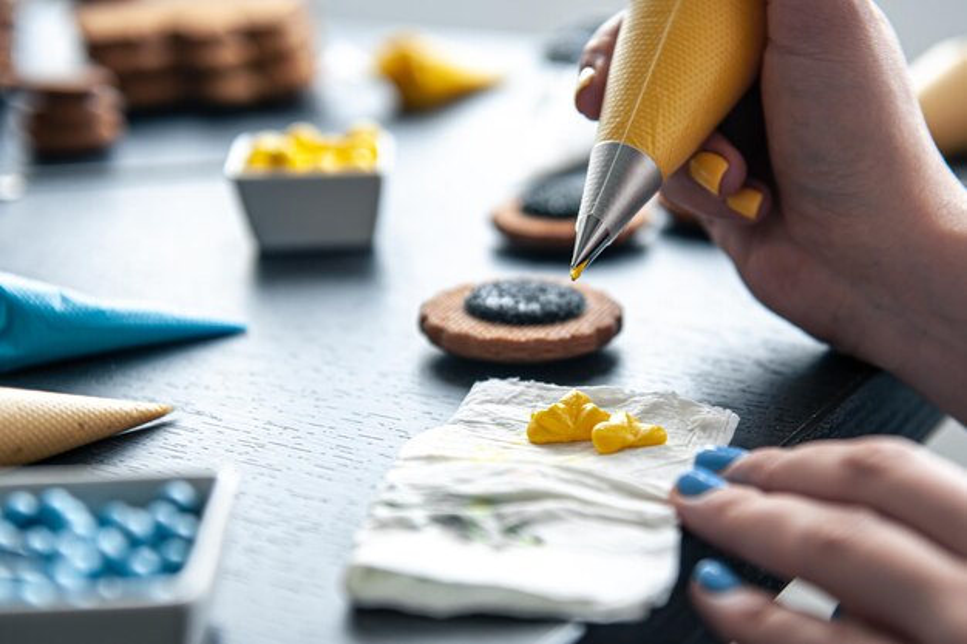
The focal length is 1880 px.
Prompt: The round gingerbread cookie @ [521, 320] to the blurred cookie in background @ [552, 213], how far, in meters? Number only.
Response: 0.109

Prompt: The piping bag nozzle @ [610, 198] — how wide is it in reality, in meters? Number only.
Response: 0.017

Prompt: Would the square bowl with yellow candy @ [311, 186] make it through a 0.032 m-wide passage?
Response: nope

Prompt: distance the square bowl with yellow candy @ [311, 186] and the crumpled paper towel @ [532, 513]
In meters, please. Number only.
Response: 0.218

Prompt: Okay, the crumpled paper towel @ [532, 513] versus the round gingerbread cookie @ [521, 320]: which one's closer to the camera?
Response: crumpled paper towel

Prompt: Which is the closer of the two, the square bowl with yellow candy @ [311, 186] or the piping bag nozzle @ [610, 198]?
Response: piping bag nozzle

